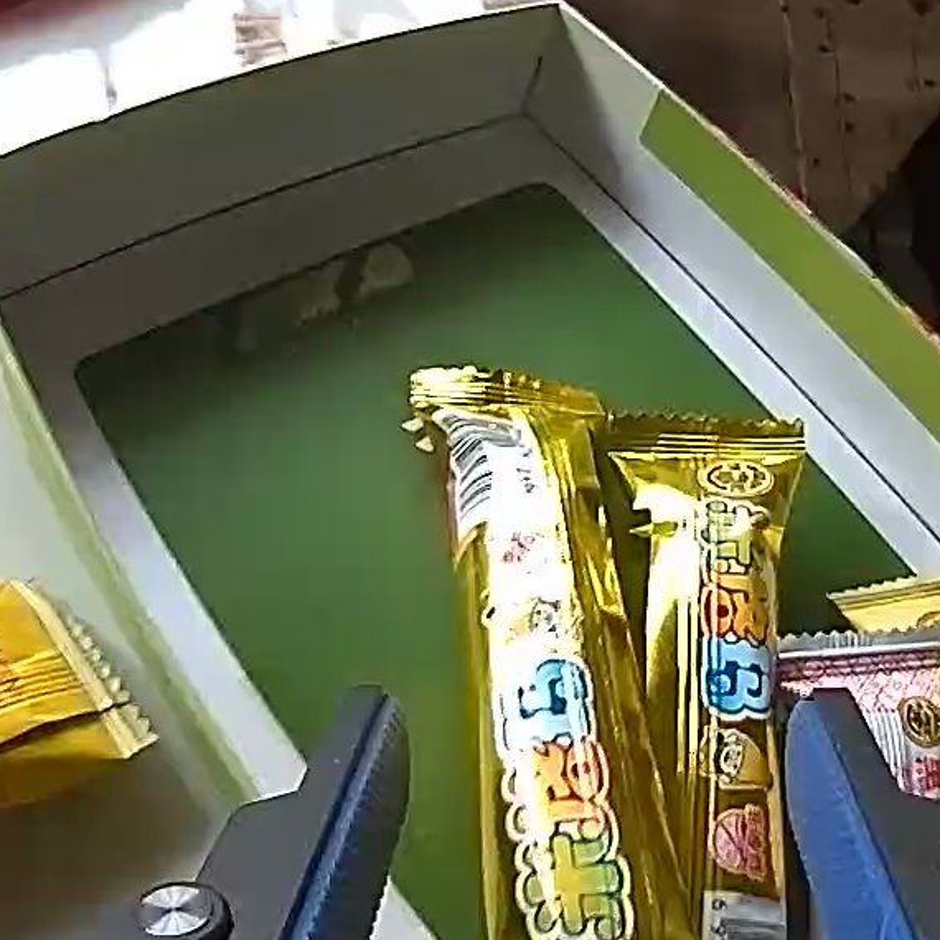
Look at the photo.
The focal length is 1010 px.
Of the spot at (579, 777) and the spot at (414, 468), the spot at (414, 468) is lower.
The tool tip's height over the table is 3 cm.
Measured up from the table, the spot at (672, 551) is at 2 cm.
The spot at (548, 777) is 4 cm above the table.
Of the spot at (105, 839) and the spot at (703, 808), the spot at (105, 839) is lower.
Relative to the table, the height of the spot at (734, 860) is 3 cm.
